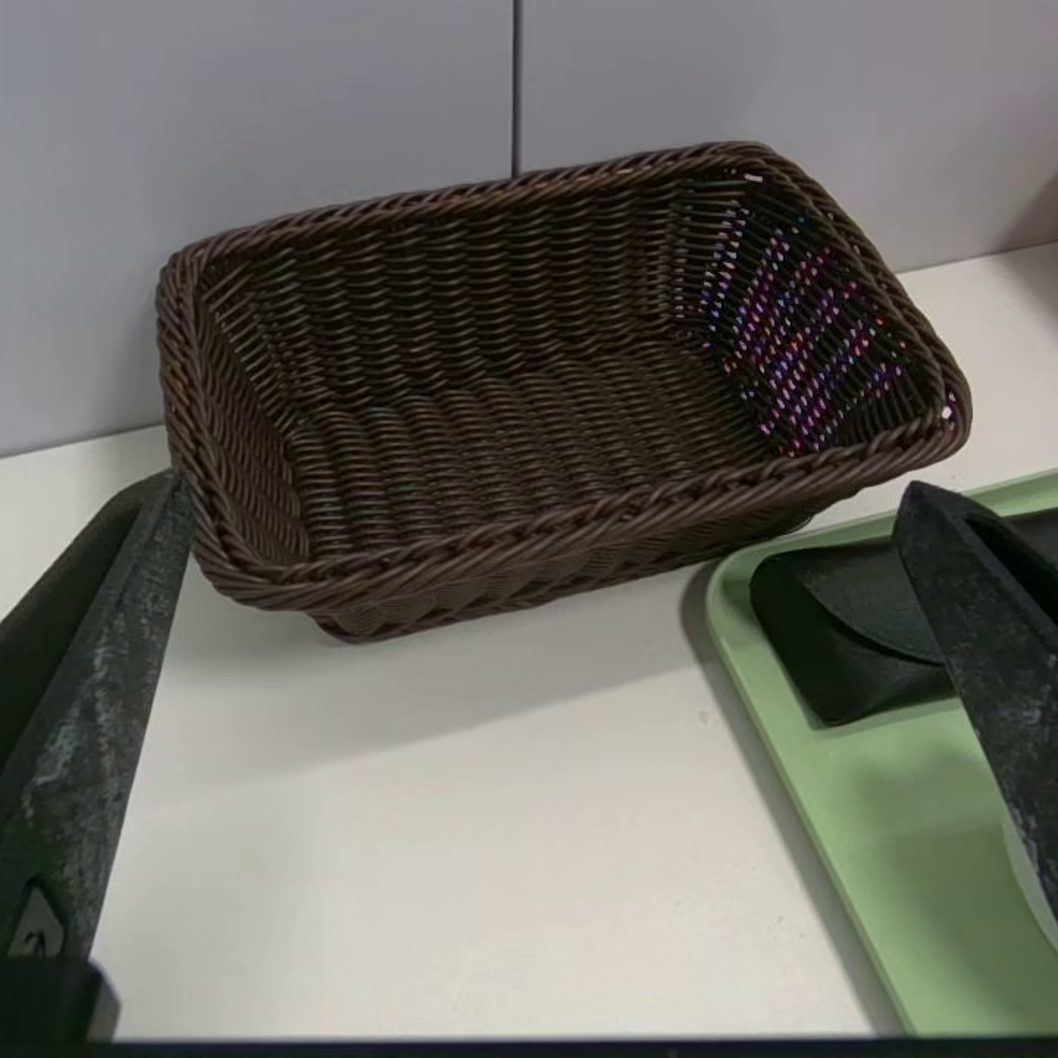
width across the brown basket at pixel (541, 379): 7 inches
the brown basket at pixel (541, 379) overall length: 12 inches
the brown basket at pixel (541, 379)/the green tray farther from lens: the brown basket
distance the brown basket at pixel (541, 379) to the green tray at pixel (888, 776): 10 inches
